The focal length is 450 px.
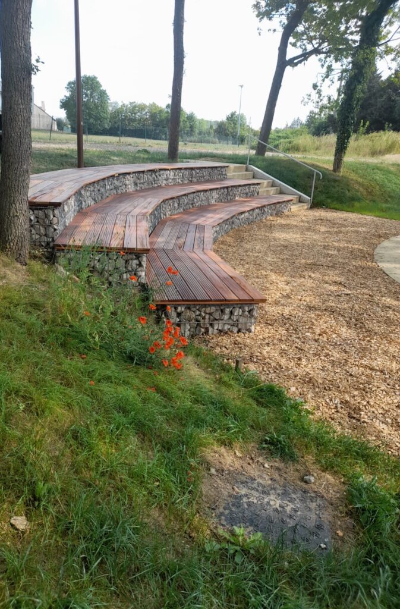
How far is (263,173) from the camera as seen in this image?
12.1 meters

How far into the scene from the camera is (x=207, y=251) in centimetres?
508

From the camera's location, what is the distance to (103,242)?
3.83 metres

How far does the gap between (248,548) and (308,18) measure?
15.6 m

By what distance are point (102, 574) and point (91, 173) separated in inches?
237

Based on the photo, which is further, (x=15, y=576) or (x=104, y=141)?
(x=104, y=141)

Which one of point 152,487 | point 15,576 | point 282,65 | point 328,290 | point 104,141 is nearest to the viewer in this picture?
point 15,576

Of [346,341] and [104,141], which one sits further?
[104,141]

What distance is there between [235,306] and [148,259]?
3.89ft

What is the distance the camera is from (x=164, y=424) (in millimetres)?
2297

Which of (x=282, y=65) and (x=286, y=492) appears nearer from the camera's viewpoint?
(x=286, y=492)

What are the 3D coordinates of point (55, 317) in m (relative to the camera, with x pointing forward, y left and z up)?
(2.83, 0.92, -0.08)

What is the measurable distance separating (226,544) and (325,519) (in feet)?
1.73

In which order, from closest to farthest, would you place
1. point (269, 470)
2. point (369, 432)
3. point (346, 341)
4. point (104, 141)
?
1. point (269, 470)
2. point (369, 432)
3. point (346, 341)
4. point (104, 141)

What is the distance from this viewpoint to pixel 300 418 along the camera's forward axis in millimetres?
2777

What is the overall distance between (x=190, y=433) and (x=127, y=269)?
1.93 meters

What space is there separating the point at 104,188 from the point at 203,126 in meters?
76.3

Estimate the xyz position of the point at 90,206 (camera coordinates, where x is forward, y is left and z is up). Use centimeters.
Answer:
(572, 141, 125)

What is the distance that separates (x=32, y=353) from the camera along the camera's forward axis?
2457mm

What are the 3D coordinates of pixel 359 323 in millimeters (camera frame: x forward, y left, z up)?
(4523, -1616, -196)

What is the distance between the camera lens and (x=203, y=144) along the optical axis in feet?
112

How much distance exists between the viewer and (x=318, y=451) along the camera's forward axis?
2.51m

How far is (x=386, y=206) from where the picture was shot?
12359mm
